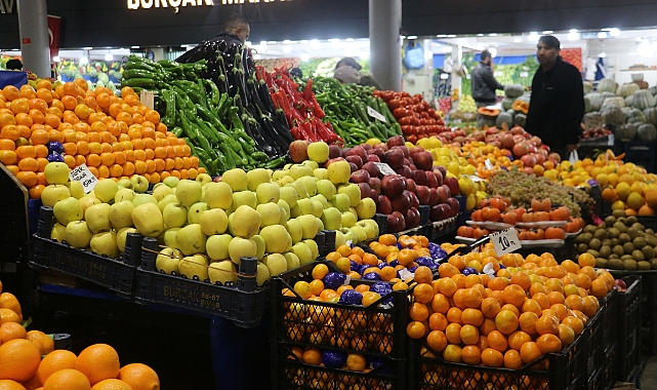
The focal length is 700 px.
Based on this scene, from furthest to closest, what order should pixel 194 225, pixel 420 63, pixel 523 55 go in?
pixel 523 55
pixel 420 63
pixel 194 225

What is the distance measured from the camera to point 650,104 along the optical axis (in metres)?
10.8

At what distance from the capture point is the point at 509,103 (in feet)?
36.4

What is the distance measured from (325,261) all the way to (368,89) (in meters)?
5.02

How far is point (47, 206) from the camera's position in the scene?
11.8 feet

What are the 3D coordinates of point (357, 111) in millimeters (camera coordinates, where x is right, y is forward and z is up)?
(300, 7301, 873)

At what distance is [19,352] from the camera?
1.71 meters

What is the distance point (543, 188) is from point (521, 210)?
561 millimetres

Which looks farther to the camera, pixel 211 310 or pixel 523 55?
pixel 523 55

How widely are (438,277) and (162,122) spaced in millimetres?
2926

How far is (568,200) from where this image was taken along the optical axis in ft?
17.3

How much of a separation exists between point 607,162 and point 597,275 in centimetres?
391

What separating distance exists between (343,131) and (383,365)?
172 inches

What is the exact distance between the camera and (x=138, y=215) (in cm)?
316

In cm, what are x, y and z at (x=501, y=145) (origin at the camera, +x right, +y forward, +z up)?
(180, 725, 52)

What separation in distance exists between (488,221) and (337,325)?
2.67 meters

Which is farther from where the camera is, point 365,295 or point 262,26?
point 262,26

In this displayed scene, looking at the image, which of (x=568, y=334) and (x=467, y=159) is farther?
(x=467, y=159)

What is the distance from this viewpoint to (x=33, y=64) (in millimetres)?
11258

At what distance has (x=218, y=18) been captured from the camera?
38.1 ft

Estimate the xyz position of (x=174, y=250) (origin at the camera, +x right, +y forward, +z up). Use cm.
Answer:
(-68, 307, -25)

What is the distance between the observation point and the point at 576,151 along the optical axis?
912 centimetres

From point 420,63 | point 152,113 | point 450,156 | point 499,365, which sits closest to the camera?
point 499,365
